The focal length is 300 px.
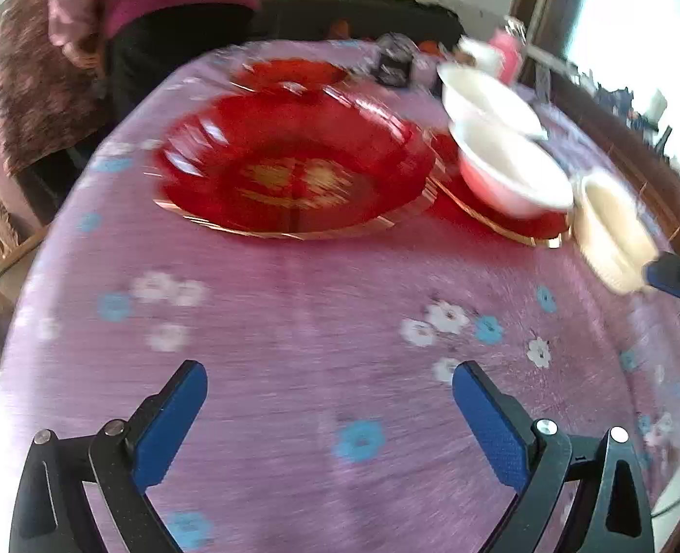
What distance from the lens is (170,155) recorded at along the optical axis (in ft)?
0.571

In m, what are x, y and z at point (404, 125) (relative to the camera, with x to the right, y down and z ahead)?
(0.053, -0.121, 0.215)

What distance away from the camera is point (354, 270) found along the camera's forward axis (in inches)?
7.27

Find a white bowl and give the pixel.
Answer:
(510,175)

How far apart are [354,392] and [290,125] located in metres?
0.218

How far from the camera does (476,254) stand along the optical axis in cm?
20.7

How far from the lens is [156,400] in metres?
0.075

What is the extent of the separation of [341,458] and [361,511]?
29 millimetres

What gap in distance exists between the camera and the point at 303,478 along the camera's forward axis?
0.374ft

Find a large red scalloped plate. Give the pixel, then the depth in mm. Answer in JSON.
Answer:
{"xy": [292, 175], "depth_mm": 225}

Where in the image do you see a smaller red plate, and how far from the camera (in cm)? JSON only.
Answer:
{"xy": [290, 74], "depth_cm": 36.3}

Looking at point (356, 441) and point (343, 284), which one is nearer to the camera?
point (356, 441)

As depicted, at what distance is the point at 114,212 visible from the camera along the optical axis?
7.12 inches

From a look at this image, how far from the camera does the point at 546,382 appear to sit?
0.502ft

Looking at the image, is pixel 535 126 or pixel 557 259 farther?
pixel 535 126

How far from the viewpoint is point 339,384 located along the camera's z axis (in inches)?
5.67

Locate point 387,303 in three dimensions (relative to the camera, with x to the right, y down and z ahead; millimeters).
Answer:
(28, 16, 175)

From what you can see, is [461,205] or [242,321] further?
[461,205]

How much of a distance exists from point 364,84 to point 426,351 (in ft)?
1.291

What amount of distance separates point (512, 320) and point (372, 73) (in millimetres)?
415
